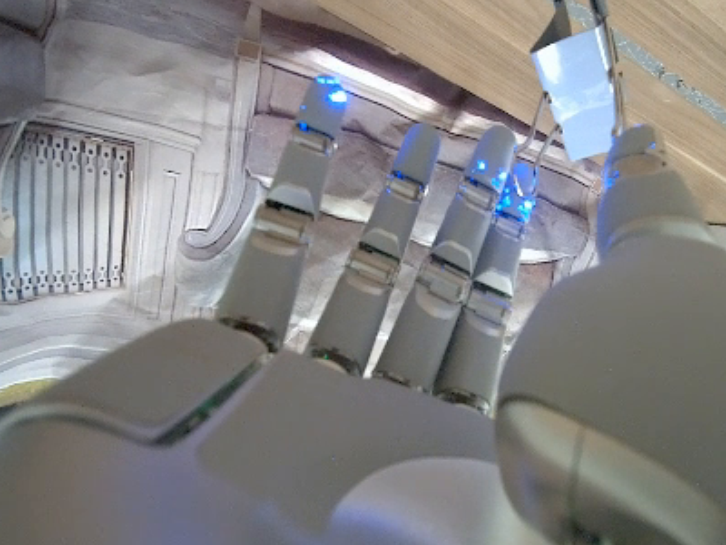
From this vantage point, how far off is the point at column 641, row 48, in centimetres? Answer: 32.0 centimeters
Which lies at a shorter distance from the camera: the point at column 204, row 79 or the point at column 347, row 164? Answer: the point at column 204, row 79
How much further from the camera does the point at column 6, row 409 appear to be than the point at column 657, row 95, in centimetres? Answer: 20.6 centimeters
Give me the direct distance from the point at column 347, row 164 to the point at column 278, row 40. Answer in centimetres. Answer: 15.8 centimeters
